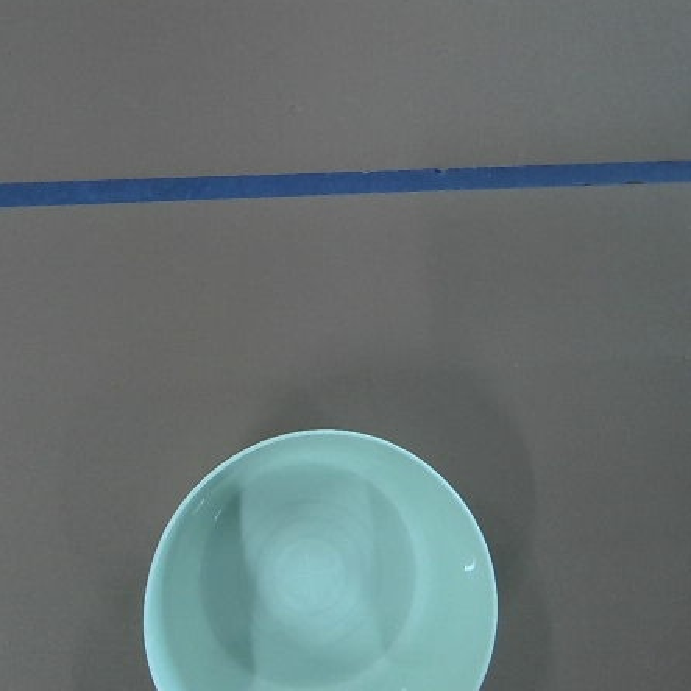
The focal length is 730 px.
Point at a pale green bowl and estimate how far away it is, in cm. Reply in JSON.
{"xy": [323, 565], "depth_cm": 28.4}
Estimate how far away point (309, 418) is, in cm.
29.1
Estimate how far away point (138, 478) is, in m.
0.281
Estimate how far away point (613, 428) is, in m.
0.304
